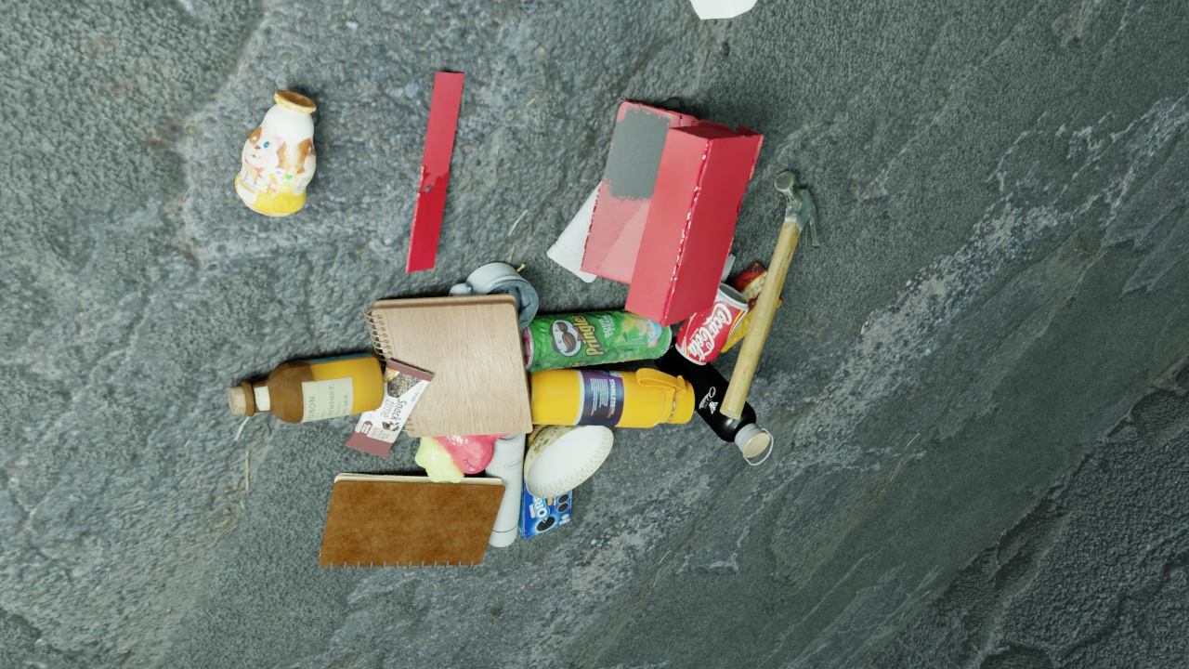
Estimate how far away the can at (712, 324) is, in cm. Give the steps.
Endpoints: (735, 289), (686, 358)
Real size ≈ 11.6 cm
Size in pixels = √((735 - 686)² + (358 - 289)²) = 85 px
Focal length ≈ 850 px
Depth = focal length · real size / size in pixels = 850 · 11.6 / 85 = 116.0 cm
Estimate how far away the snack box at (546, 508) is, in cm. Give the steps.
Endpoints: (527, 486), (527, 538)
Real size ≈ 8.0 cm
Size in pixels = 538 - 486 = 52 px
Depth = focal length · real size / size in pixels = 850 · 8.0 / 52 = 130.8 cm
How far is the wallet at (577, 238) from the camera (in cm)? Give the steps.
Endpoints: (602, 181), (546, 255)
Real size ≈ 11.1 cm
Size in pixels = √((602 - 546)² + (255 - 181)²) = 93 px
Depth = focal length · real size / size in pixels = 850 · 11.1 / 93 = 101.5 cm
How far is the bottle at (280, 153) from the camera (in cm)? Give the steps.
Endpoints: (295, 92), (265, 215)
Real size ≈ 11.5 cm
Size in pixels = √((295 - 265)² + (215 - 92)²) = 127 px
Depth = focal length · real size / size in pixels = 850 · 11.5 / 127 = 77.0 cm
